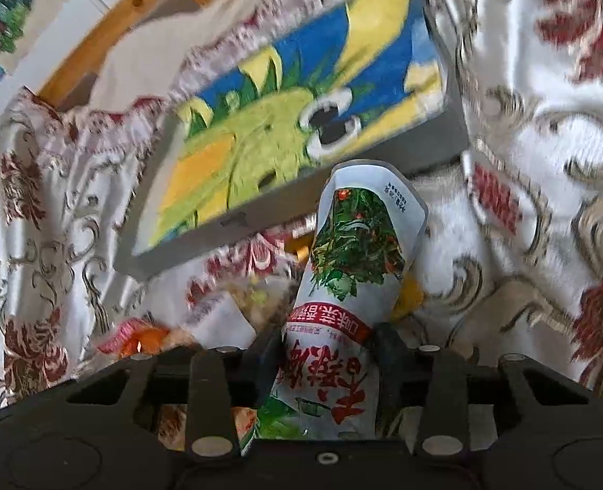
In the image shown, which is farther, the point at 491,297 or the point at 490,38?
the point at 490,38

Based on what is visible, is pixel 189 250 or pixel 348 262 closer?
pixel 348 262

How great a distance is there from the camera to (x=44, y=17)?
0.598 meters

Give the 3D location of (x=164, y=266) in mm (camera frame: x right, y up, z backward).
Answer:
(-128, -20, -352)

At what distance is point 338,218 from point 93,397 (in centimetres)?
11.2

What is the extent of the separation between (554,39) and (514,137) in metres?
0.082

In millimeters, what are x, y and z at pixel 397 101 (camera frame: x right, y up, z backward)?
(69, 105, -268)

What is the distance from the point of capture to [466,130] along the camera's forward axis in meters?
0.201

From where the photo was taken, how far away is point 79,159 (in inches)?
22.07

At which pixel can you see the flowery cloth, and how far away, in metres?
(586,139), 0.182 metres

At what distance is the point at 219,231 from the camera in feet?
0.974

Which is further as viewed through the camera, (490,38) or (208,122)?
(208,122)

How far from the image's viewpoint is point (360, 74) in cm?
32.3

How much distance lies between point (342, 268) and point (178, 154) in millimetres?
410

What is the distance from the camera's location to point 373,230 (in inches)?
5.91

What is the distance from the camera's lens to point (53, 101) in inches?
27.72

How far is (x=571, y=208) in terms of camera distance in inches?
6.71

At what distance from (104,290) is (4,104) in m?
0.756
